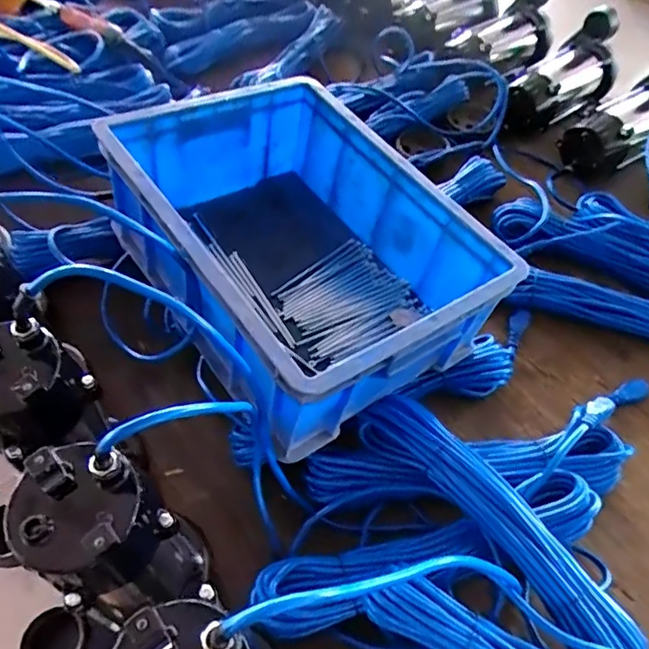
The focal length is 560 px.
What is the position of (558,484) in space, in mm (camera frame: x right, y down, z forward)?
(243, 167, 586)

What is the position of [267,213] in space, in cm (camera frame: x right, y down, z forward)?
(-8.0, -15.7, 79.4)

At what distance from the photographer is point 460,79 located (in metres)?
1.070

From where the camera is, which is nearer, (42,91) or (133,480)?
(133,480)

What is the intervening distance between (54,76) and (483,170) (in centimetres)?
72.7

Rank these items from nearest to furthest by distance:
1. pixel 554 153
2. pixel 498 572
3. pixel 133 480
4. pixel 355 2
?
1. pixel 133 480
2. pixel 498 572
3. pixel 554 153
4. pixel 355 2

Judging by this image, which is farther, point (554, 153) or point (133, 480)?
point (554, 153)

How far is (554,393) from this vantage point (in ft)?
2.409

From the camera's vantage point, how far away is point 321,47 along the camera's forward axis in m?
1.189

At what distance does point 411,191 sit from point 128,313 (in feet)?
1.302

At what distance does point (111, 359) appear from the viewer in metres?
0.823

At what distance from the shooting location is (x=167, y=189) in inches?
30.19

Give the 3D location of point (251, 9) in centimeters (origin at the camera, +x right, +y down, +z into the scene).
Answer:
(-16.6, -71.9, 128.8)

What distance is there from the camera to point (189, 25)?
1145mm

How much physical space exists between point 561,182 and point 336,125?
468mm

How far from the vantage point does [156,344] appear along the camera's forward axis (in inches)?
28.45

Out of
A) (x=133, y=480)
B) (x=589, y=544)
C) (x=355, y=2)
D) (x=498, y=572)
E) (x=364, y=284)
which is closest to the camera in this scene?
(x=133, y=480)

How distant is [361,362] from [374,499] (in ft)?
0.625

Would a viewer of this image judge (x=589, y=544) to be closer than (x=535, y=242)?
Yes

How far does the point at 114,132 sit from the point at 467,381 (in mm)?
487

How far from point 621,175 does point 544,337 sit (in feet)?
1.312

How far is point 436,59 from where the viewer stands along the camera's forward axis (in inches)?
43.40

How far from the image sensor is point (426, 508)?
0.590 metres
